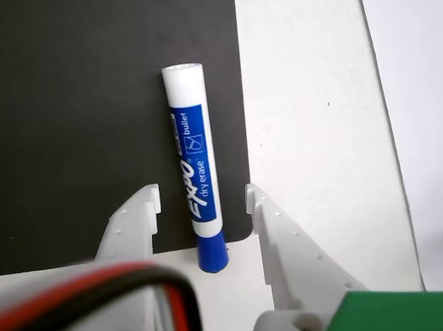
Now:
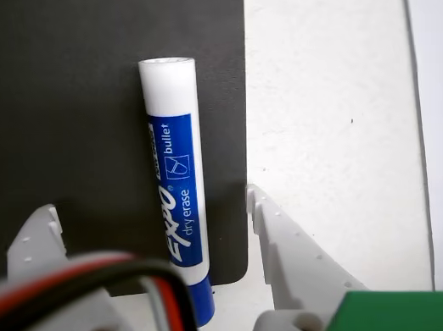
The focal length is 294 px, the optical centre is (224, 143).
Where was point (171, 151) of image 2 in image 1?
[188, 132]
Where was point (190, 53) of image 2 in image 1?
[198, 60]
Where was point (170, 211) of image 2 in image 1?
[190, 178]
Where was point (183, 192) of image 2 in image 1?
[199, 163]
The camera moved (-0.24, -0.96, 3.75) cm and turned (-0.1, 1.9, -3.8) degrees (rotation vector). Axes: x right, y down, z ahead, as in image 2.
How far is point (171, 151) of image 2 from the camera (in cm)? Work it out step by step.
In image 1: (188, 132)
Lens distortion: small
With the camera's turn undone = (188, 132) rotated by (0.1, -1.9, 3.8) degrees = (179, 129)
Parallax in y = 129 − 151 = -22 px
Pixels from centre = 129 − 143 = -14 px
Depth = (focal length × move down − pixels from centre × move ahead) / parallax = (294 × (-0.96) − (-14) × 3.75) / (-22) = (-282.24 − (-52.5)) / (-22) = -229.74 / (-22) = 10.4 cm
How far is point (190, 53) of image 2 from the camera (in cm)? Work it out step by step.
In image 1: (198, 60)
Lens distortion: small
With the camera's turn undone = (198, 60) rotated by (0.1, -1.9, 3.8) degrees = (194, 57)
Parallax in x = 194 − 190 = 4 px, too small to triangulate
Depth ≈ 11.2 cm
